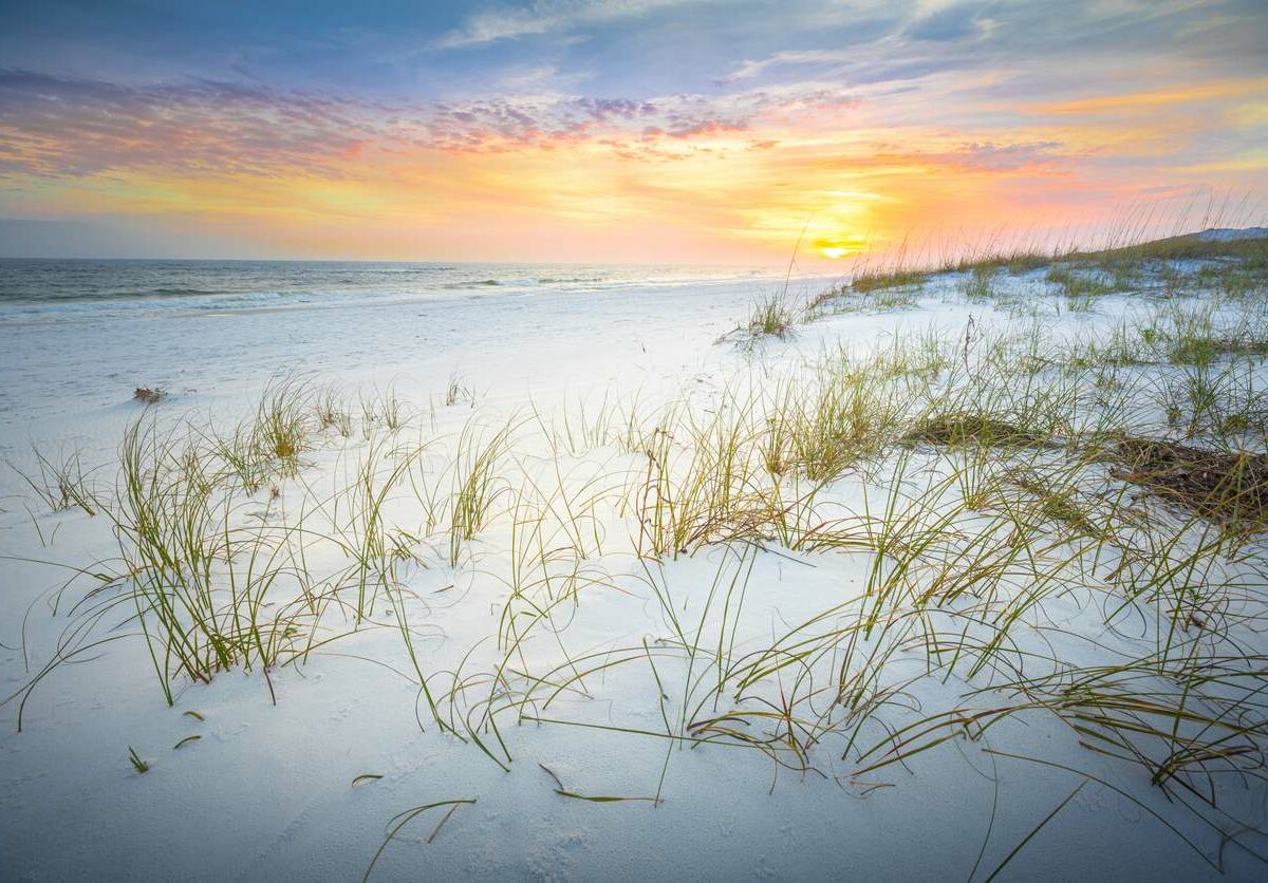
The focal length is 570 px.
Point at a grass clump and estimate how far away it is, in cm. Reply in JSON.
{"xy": [59, 482], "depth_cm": 228.4}
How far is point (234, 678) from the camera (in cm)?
132.6
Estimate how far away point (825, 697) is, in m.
1.240
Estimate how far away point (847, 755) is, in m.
1.149
